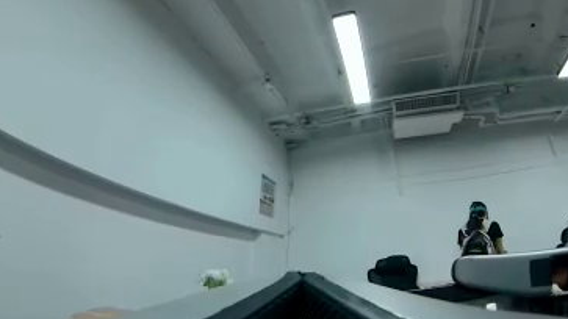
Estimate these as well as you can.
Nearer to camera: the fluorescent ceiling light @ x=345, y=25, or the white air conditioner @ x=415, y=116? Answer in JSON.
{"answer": "fluorescent ceiling light"}
